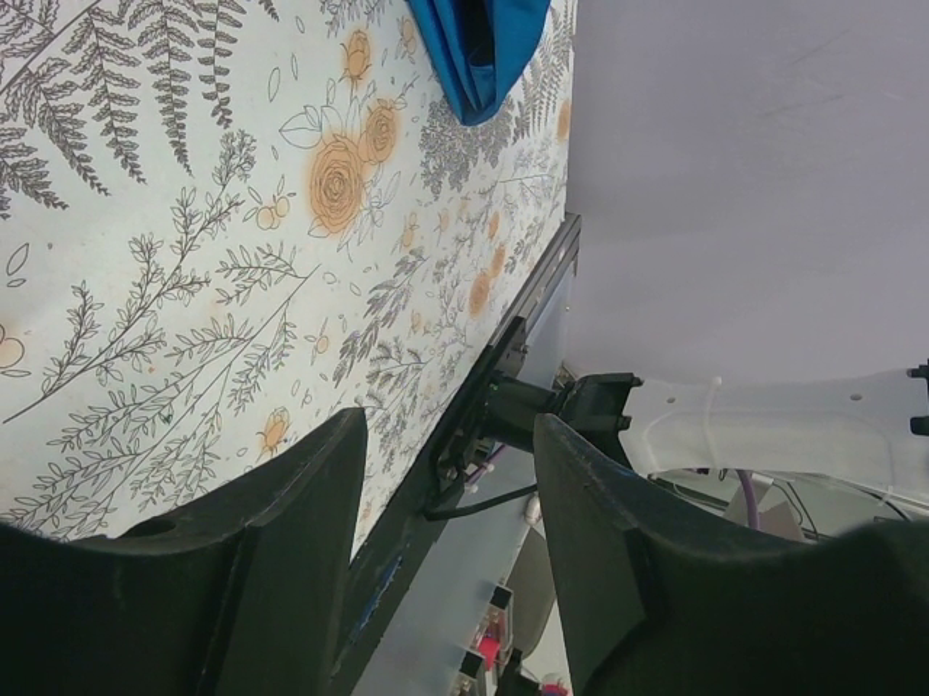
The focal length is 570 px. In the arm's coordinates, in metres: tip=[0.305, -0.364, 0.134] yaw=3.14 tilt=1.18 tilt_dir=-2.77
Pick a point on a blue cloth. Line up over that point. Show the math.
Blue cloth: at (482, 42)
Going straight down, the gripper lands at: (143, 337)
Error right in the picture ≈ 0.225 m
Error up in the picture ≈ 0.080 m
Picture right, in the arm's axes = (cos(yaw), sin(yaw)) = (cos(3.14), sin(3.14)) = (-1.000, 0.002)
Picture up, in the arm's axes = (-sin(yaw), cos(yaw)) = (-0.002, -1.000)
Move = error right × picture right + error up × picture up = 0.225 × (-1.000, 0.002) + 0.080 × (-0.002, -1.000) = (-0.225, -0.080) m
Goal = tip + move = (0.305, -0.364) + (-0.225, -0.080) = (0.080, -0.444) m
Distance to move = √((-0.225)² + (-0.080)²) = 0.239 m
Already lined up (within 0.02 m)? 0.239 ≥ 0.02, so no
